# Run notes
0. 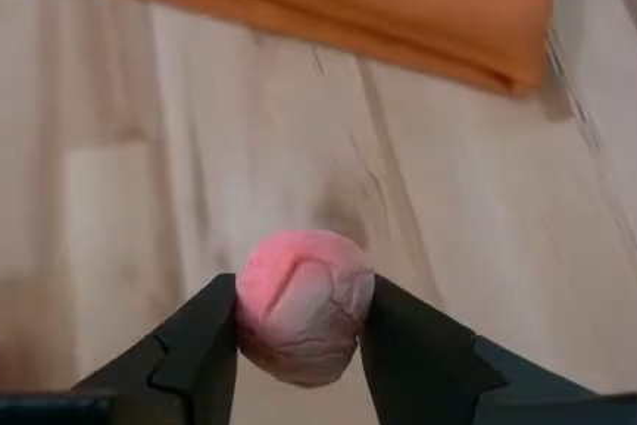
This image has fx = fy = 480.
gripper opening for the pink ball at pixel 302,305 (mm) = 26
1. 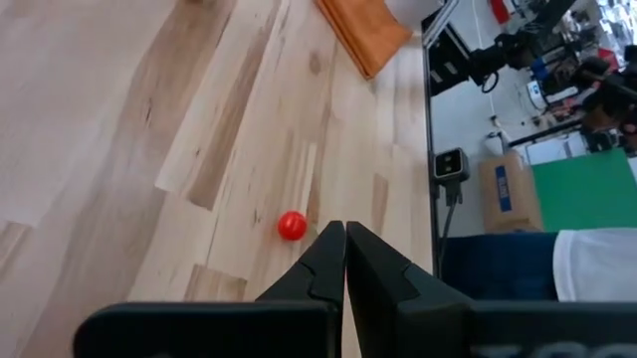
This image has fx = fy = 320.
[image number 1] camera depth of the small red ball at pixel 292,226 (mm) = 270
